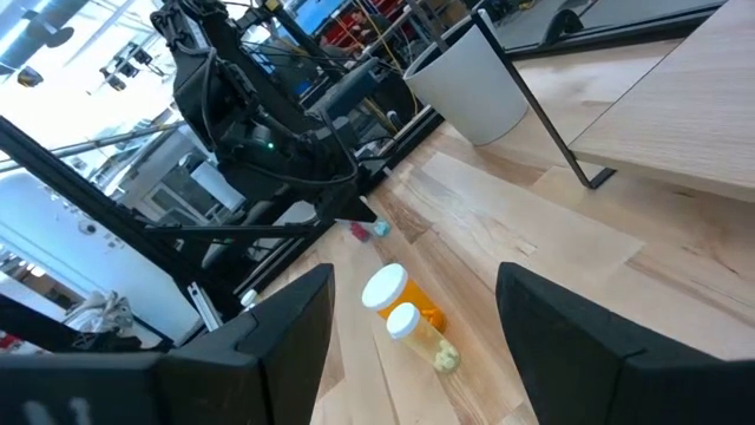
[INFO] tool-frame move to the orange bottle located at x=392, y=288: Left by 0.1 inches; down by 4.1 inches; forward by 6.5 inches
